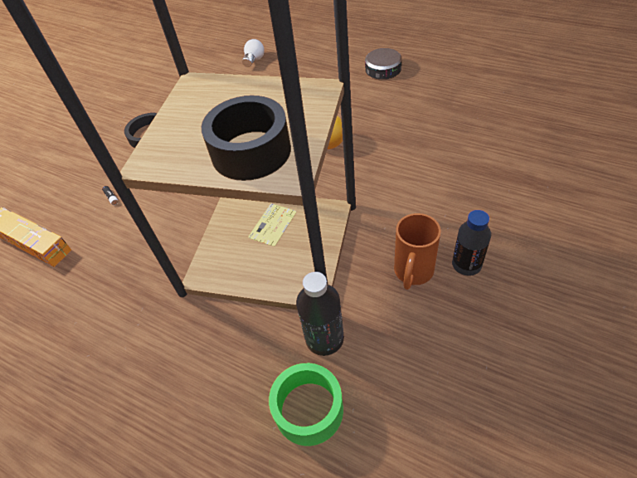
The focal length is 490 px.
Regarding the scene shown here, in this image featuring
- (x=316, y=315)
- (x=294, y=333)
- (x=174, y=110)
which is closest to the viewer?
(x=316, y=315)

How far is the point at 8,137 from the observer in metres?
1.142

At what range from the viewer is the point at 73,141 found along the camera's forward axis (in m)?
1.110

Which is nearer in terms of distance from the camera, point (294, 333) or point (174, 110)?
point (174, 110)

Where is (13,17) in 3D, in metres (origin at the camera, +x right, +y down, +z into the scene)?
(-0.276, -0.200, 0.445)

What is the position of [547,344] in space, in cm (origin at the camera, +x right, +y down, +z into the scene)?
(33.1, 15.3, 71.3)

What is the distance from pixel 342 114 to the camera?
0.738 metres

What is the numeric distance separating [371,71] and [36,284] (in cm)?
82.2

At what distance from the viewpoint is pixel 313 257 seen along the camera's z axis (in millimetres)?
648

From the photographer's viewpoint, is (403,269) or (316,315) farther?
(403,269)

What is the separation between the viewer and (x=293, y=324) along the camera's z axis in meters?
0.771

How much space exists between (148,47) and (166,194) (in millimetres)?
580

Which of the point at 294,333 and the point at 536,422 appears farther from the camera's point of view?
the point at 294,333

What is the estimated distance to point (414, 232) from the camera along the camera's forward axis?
788 millimetres

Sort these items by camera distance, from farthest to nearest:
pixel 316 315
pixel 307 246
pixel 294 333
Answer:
pixel 307 246
pixel 294 333
pixel 316 315

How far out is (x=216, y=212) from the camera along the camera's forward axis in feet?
2.989

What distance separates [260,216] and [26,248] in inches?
16.74

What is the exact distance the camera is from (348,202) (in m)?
0.892

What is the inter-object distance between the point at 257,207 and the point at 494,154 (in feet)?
1.547

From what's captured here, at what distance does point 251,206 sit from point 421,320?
1.226 feet

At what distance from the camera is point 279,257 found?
834 mm

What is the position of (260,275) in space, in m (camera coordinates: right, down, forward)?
(-0.097, 0.061, 0.814)

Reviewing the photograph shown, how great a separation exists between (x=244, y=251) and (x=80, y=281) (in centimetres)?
29.4
